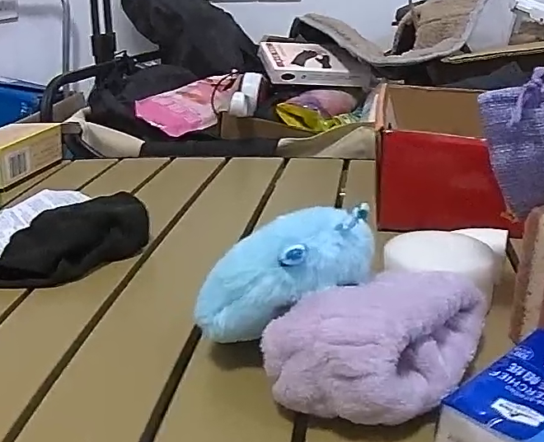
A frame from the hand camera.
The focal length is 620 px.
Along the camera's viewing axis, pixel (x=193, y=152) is 0.69m out.
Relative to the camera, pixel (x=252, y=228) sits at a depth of 0.45m.
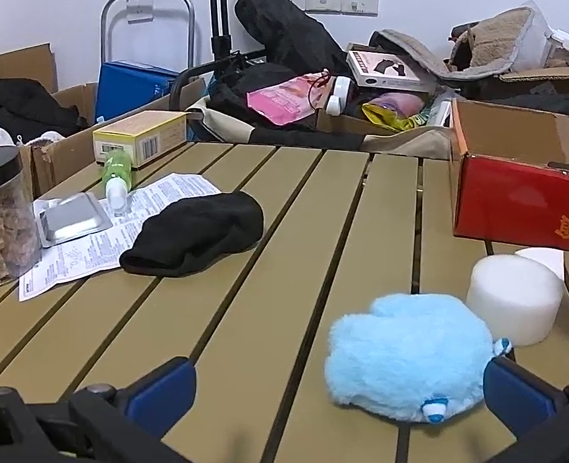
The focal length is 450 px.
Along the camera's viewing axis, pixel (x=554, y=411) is 0.08m out.
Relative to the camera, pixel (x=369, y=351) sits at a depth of 0.20m.
